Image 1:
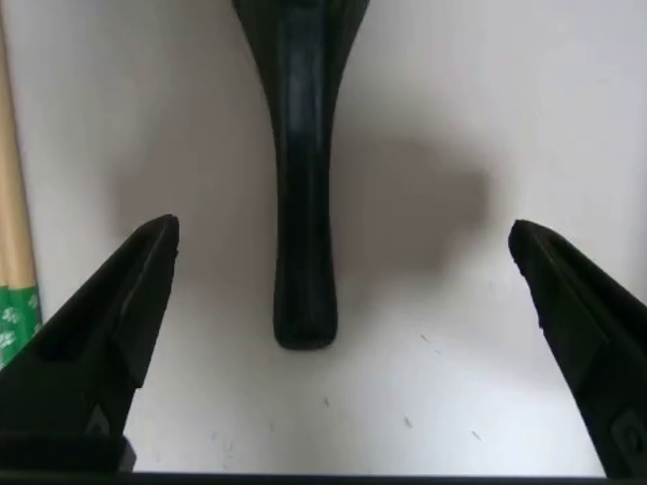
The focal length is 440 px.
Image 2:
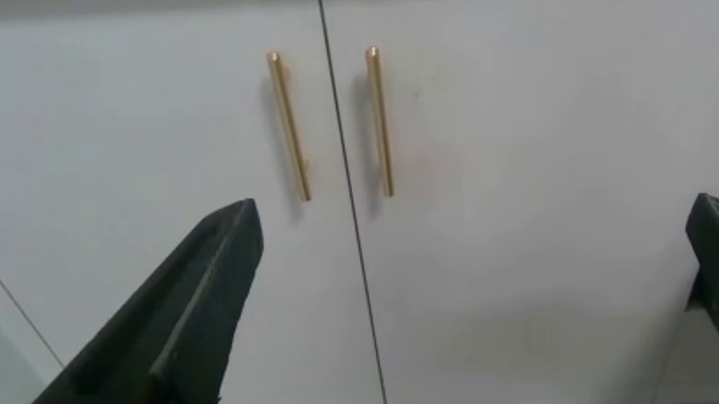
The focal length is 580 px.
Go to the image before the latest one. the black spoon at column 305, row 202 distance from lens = 0.141 metres
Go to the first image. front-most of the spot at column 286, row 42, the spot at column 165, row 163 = the spot at column 286, row 42
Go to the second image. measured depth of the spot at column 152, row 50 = 0.464 metres
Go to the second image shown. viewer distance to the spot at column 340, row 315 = 0.658 metres
